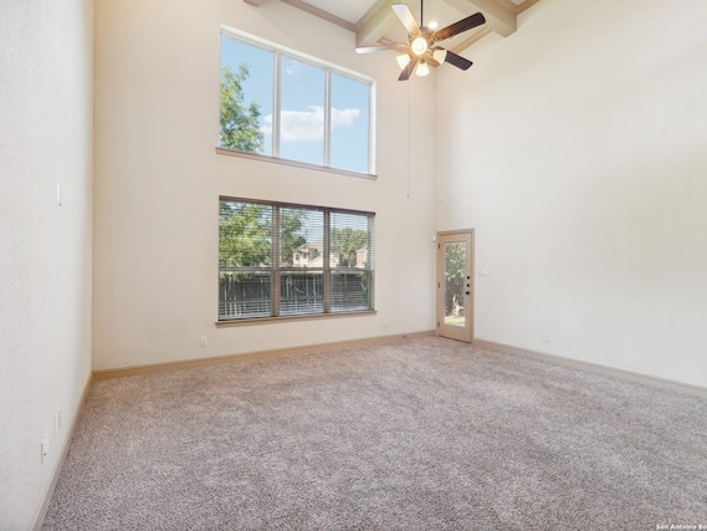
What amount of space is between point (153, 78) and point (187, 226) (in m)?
1.85

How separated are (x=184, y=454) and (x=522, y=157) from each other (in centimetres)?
560

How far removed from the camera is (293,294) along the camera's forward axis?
540 centimetres

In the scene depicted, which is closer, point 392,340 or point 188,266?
point 188,266

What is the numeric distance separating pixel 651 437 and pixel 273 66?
6.27 m

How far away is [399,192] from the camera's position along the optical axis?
249 inches

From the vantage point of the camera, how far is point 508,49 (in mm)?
5459

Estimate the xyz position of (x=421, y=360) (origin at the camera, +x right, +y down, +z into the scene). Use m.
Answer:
(1.00, 1.37, 4.97)

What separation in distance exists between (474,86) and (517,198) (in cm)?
225

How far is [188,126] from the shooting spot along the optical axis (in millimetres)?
4553

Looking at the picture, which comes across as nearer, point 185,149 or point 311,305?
point 185,149

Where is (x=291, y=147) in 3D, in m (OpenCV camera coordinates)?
(-0.95, -1.84, 5.39)

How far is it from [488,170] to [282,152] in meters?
3.41

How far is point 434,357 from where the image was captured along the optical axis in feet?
16.7

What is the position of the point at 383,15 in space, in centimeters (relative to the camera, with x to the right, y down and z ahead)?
(46, -374, 514)

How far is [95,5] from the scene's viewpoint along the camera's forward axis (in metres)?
4.07

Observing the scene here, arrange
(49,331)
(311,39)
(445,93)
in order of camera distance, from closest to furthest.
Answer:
(49,331) < (311,39) < (445,93)

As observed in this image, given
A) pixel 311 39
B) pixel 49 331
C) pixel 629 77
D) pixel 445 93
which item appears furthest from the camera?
pixel 445 93

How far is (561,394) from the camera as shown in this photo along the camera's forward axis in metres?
3.60

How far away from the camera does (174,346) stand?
14.6 feet

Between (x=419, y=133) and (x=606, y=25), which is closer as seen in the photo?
(x=606, y=25)

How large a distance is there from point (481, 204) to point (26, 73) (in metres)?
5.64

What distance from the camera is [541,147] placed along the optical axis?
501cm
